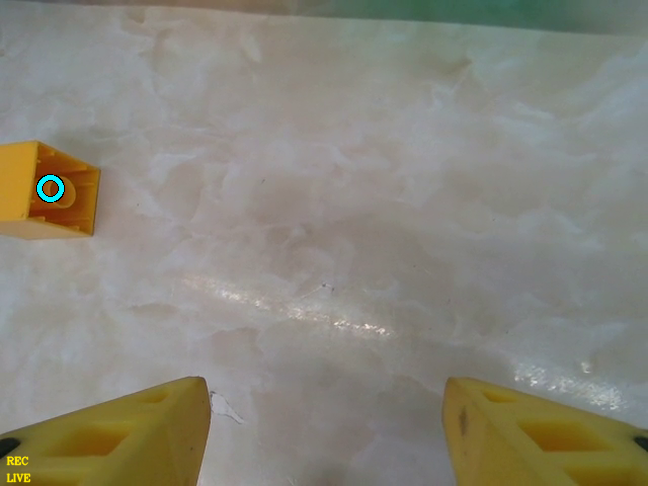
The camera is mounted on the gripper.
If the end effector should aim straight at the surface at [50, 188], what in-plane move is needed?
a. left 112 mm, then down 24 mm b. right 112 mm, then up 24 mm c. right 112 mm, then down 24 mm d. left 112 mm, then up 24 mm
d.
